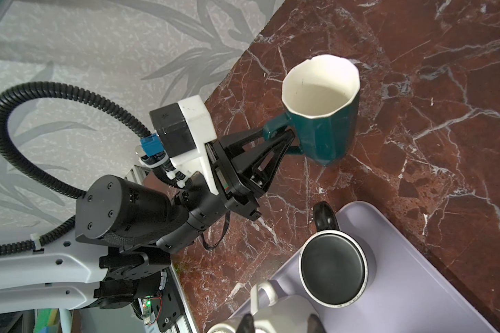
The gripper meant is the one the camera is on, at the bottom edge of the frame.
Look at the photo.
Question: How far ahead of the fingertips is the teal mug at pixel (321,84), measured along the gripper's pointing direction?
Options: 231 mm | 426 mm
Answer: 231 mm

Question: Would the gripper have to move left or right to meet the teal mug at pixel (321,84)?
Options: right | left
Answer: right

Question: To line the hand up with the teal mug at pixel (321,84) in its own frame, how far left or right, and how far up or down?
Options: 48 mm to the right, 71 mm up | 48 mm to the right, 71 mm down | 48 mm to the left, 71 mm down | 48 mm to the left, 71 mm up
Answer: 48 mm to the right, 71 mm up

